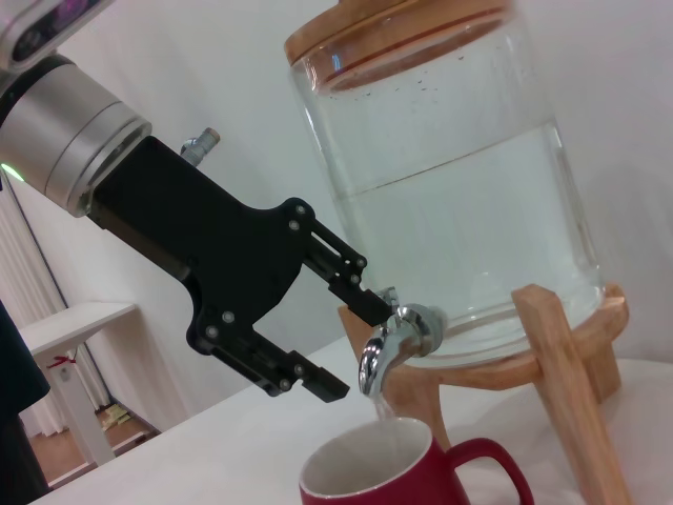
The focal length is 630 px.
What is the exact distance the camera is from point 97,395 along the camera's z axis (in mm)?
2935

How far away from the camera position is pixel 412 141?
0.375 metres

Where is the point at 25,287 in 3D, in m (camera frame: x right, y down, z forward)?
(-1.411, 0.141, 2.853)

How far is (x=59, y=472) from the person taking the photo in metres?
2.462

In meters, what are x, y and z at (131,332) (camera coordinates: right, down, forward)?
(-0.733, 0.266, 2.214)

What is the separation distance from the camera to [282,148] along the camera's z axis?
91.7cm

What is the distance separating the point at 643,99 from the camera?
0.477 m

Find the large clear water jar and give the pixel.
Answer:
(463, 188)

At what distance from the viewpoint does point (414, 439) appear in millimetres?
396

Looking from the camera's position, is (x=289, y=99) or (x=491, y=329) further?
(x=289, y=99)

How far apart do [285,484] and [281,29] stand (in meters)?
0.552

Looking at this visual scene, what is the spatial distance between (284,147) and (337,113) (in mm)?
534

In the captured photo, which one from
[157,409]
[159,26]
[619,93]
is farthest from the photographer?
[157,409]

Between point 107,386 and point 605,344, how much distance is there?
2909 mm

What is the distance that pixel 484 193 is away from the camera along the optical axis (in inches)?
14.79

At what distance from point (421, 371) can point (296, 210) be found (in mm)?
166

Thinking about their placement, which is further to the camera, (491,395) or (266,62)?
(266,62)

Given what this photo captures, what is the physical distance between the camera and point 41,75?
0.271 metres

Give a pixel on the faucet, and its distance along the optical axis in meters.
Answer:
(387, 339), 0.390 meters
